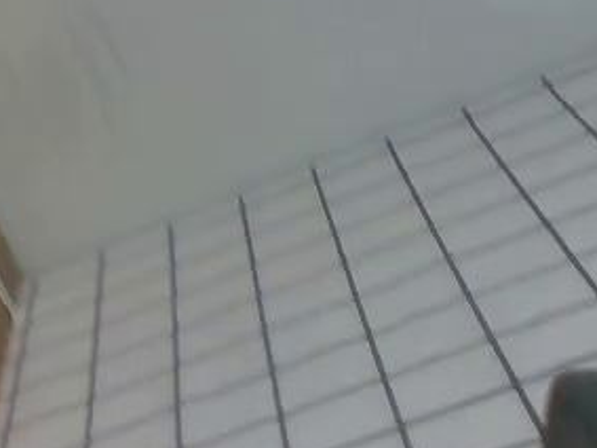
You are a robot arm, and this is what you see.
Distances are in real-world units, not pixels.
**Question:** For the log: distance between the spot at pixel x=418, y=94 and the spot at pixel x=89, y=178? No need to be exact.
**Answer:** 20 cm.

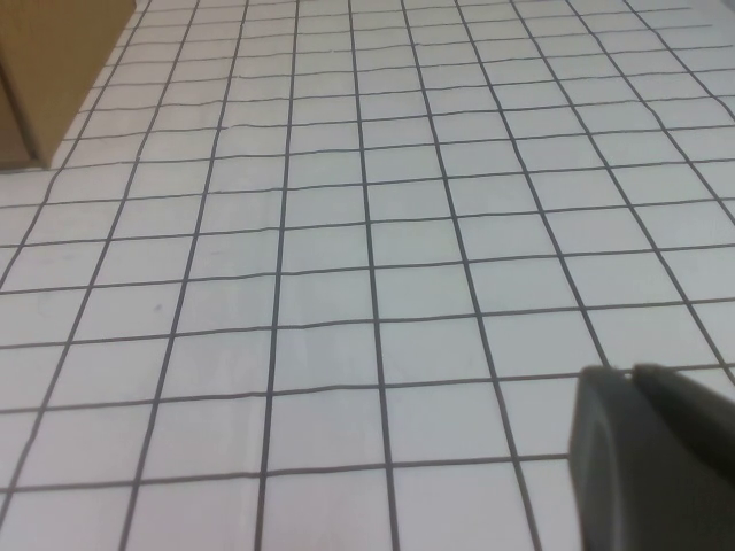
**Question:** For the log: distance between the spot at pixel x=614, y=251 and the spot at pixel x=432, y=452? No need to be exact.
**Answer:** 15 cm.

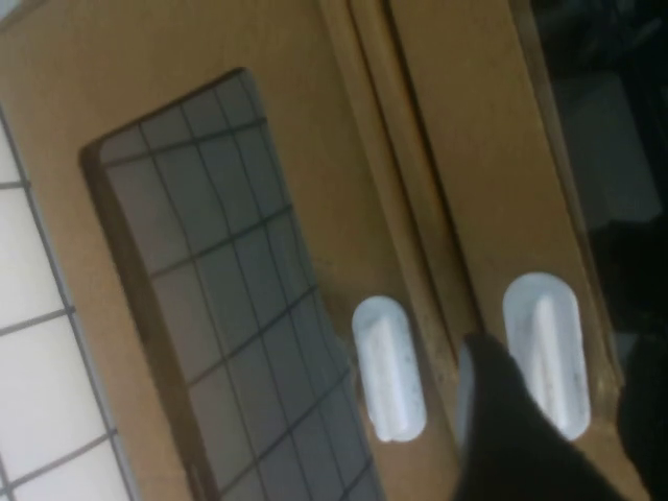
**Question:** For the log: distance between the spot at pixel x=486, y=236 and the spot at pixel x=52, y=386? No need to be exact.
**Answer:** 18 cm.

